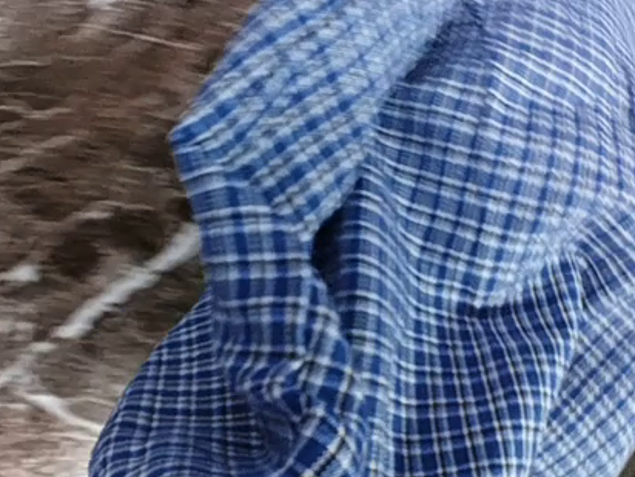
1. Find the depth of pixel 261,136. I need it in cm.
That's 12.4 cm.
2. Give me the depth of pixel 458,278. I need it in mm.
It's roughly 152 mm from the lens.
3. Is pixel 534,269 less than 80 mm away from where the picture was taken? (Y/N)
N
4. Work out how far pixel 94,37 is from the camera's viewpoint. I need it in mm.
About 164 mm.
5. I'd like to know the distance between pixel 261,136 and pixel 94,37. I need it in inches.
3.5 in
